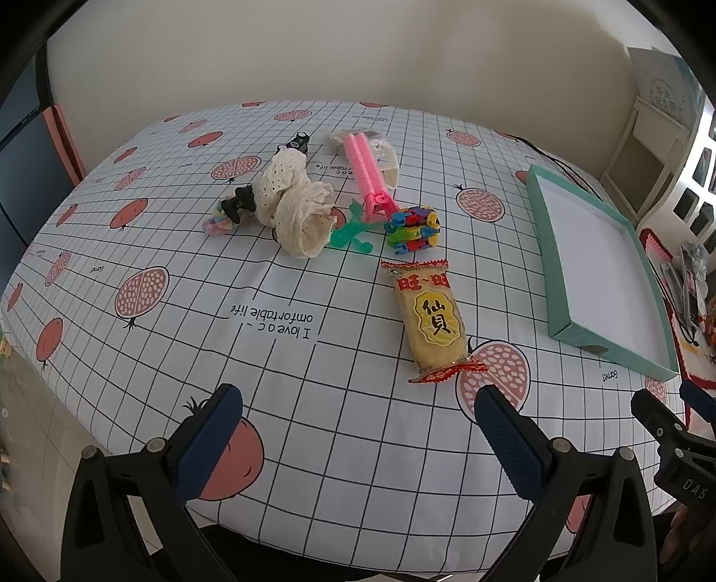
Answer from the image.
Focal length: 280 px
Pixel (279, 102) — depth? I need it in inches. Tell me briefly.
From the viewpoint of this photo, pixel (279, 102) is 19.3 in away.
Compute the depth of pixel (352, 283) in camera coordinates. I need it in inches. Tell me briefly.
In this image, the depth of pixel (352, 283) is roughly 8.7 in.
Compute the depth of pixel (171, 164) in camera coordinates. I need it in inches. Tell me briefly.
Pixel (171, 164) is at a depth of 13.7 in.
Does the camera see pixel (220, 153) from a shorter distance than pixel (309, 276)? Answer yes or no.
no
